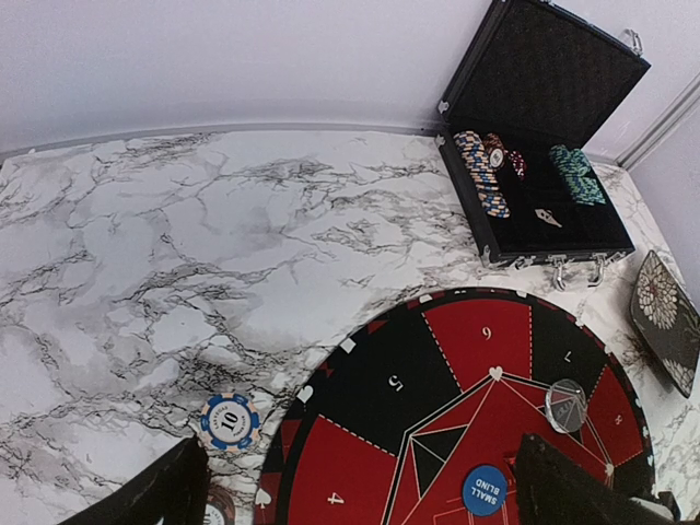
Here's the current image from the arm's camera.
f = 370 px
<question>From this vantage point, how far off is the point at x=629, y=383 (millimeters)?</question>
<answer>Somewhere near 382 mm.</answer>
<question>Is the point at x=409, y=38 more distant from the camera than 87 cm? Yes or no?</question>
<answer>no</answer>
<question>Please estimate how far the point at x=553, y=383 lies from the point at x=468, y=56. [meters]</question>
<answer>About 0.396 m.</answer>
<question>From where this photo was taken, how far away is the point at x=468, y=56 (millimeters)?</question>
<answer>Depth: 387 mm.</answer>
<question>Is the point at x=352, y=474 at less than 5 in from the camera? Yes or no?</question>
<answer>no</answer>
